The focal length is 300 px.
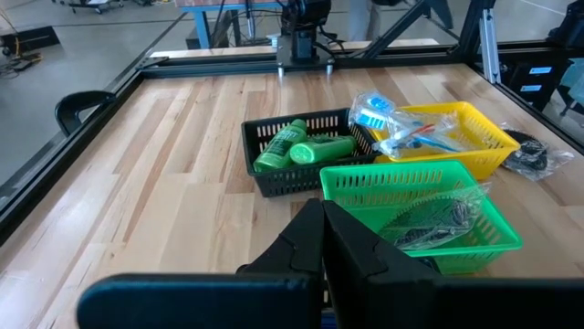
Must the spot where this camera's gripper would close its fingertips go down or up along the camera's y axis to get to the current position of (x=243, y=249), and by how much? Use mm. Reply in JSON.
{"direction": "down", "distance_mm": 68}

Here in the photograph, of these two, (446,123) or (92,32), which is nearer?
(446,123)

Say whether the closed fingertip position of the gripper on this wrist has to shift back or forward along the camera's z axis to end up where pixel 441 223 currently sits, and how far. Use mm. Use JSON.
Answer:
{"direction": "forward", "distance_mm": 149}

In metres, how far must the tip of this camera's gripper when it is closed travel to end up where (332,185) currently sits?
0.216

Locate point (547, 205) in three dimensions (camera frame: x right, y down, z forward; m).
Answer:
(0.295, 0.044, 0.340)

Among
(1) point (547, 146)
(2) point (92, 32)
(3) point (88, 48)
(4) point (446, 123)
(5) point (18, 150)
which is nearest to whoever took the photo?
(4) point (446, 123)

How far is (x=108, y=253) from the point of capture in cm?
31.3

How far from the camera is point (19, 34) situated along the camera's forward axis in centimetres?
343.5

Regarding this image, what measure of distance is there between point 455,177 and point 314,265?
0.306 meters

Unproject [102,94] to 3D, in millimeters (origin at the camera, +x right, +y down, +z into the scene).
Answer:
(-346, -132, 531)

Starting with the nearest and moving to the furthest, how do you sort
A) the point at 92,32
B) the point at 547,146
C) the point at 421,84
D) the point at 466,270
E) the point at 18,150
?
the point at 466,270, the point at 547,146, the point at 421,84, the point at 18,150, the point at 92,32

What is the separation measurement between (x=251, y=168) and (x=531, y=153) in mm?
374

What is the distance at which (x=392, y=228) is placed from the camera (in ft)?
0.908

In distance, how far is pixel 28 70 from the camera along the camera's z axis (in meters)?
3.178

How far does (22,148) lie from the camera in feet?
6.708

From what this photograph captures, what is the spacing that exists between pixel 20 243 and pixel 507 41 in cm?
97.7

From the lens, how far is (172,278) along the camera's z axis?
3.7 centimetres

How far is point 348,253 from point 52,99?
342.4 cm

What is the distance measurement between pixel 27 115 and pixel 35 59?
1.474m

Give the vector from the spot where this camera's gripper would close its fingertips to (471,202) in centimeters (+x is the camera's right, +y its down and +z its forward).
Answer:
(15.4, 1.3, 16.3)

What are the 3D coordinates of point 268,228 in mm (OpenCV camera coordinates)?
(-28, 68, 332)

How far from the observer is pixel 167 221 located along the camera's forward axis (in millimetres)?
344

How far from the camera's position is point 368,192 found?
33.5cm

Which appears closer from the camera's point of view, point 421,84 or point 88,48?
point 421,84

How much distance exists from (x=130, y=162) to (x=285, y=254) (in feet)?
1.435

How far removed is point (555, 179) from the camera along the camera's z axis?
372 millimetres

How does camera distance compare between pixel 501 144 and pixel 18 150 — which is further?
pixel 18 150
